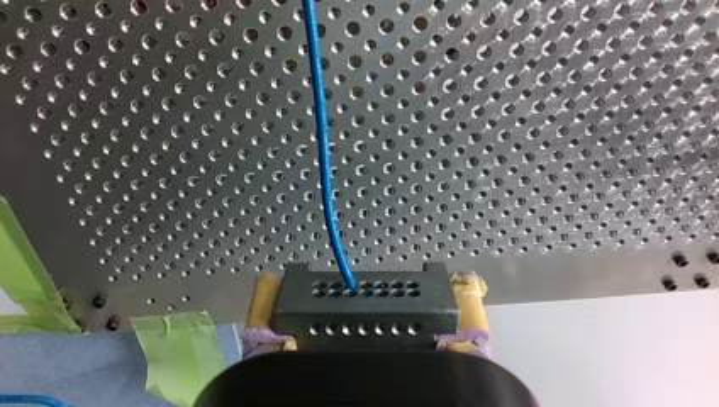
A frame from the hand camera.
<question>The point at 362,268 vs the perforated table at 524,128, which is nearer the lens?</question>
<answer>The nearer one is the perforated table at 524,128.</answer>
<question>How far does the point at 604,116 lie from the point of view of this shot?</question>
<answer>The camera is 35.4 cm from the point at 604,116.</answer>
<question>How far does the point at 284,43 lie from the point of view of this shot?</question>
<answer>Looks like 30.8 cm.</answer>
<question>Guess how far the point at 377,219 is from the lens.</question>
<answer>The depth is 39.8 cm.</answer>
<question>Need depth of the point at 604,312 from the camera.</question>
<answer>Approximately 53.6 cm.</answer>
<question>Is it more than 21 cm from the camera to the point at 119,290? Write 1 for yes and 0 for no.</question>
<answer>1</answer>
